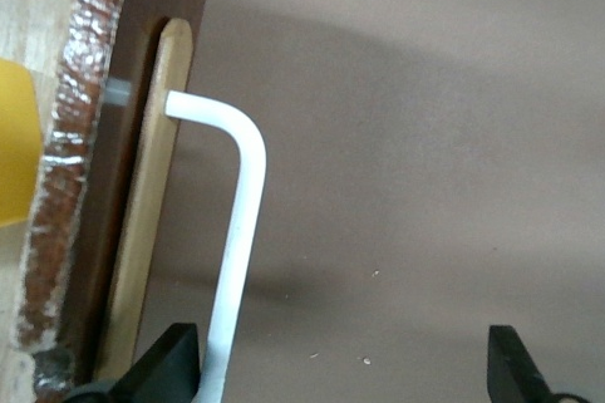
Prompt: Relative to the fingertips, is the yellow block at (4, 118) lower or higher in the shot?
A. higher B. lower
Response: A. higher

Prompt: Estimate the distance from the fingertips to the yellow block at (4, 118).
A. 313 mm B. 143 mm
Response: B. 143 mm

